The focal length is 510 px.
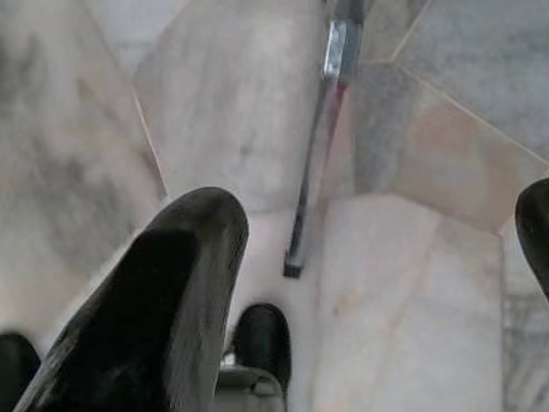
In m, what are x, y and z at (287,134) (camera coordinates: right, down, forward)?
(0.017, -0.089, 0.636)

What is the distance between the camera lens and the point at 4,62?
63.9cm

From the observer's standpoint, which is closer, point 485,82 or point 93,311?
point 93,311

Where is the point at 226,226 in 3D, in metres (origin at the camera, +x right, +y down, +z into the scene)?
(-0.008, 0.003, 0.087)

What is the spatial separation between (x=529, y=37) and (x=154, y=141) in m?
0.493

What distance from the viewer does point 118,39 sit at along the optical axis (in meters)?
0.636

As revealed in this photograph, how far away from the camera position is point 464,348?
64.3cm

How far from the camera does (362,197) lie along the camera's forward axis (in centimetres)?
63.9

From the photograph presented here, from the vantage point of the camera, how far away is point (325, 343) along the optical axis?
64.6 cm

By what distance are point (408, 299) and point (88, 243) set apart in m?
0.404

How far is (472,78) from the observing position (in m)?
0.631

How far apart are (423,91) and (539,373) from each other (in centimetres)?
39.0

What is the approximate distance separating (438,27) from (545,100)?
6.56 inches

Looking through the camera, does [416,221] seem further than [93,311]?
Yes

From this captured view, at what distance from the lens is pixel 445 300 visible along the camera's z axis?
641 millimetres

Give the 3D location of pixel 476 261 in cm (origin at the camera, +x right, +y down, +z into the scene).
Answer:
(25.7, 7.1, 64.0)

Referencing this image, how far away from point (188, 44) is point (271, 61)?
0.105 metres

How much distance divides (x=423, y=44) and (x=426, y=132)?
11.1 centimetres

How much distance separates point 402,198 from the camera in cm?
63.8

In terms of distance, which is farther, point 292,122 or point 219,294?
point 292,122

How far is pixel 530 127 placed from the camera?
2.078 ft
